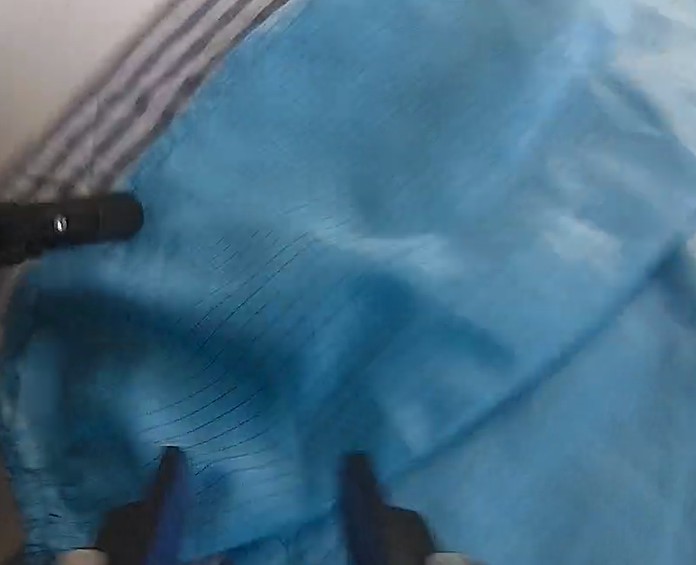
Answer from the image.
How far is pixel 252,439 from me, looking through this camera? In centimeters, please. No need to be exact. -> approximately 17 cm
What's the distance from my viewpoint to pixel 145,137? In centimeters, please. No need to be exact. -> approximately 28 cm
Looking at this photo, what's the depth of pixel 300,122? In centimeters, please. No need to be exact. -> approximately 23 cm
Is pixel 272,439 at less than 39 cm from the camera? Yes or no? -> yes
Which of pixel 459,319 or pixel 117,100 is the shorter distance from the camera? -> pixel 459,319
